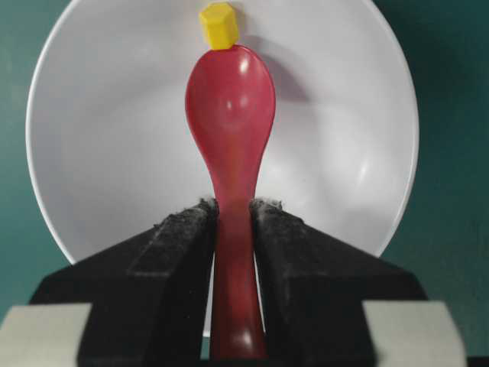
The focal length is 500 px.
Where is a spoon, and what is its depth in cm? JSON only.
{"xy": [231, 115], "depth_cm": 18.7}
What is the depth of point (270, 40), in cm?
22.4
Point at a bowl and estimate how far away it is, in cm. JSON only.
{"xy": [92, 153], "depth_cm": 22.1}
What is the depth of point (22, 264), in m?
0.281
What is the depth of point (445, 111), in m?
0.231
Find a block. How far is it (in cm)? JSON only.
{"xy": [219, 25], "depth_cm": 19.2}
